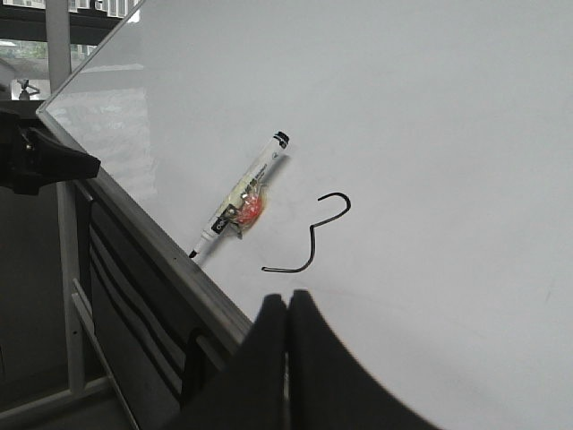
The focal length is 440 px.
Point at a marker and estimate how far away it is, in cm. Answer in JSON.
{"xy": [261, 166], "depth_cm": 39.4}
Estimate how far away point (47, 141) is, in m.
0.42
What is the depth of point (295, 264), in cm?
35.0
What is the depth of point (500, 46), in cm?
35.8
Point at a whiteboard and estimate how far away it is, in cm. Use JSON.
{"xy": [426, 111], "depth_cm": 36.4}
